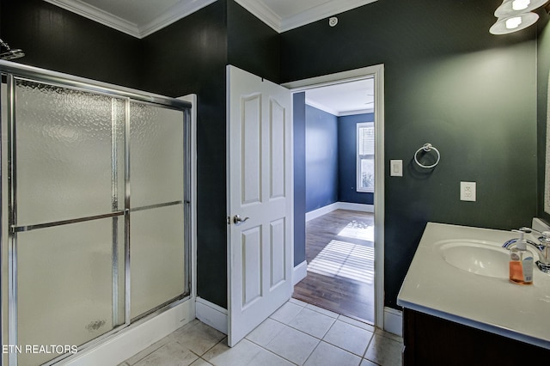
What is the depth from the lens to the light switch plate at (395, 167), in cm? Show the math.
Edges: (396, 159), (396, 176)
Physical span parallel to the image plane ≈ 13.1 cm
Apparent span = 176 − 159 = 17 px
Focal length ≈ 260 px
Distance from the camera = focal length × physical span ÷ apparent span = 260 × 13.1 ÷ 17 = 200.4 cm
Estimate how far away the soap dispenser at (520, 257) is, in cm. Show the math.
Edges: (522, 231), (520, 283)
Physical span parallel to the image plane ≈ 18.8 cm
Apparent span = √((522 − 520)² + (283 − 231)²) = 52 px
Distance from the camera = focal length × physical span ÷ apparent span = 260 × 18.8 ÷ 52 = 94.0 cm
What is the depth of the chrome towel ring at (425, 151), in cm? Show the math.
Edges: (413, 156), (440, 156)
Physical span parallel to the image plane ≈ 19.5 cm
Apparent span = 440 − 413 = 27 px
Distance from the camera = focal length × physical span ÷ apparent span = 260 × 19.5 ÷ 27 = 187.8 cm
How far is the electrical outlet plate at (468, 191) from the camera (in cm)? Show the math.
Edges: (468, 181), (468, 201)
Physical span parallel to the image plane ≈ 13.4 cm
Apparent span = 201 − 181 = 20 px
Distance from the camera = focal length × physical span ÷ apparent span = 260 × 13.4 ÷ 20 = 174.2 cm
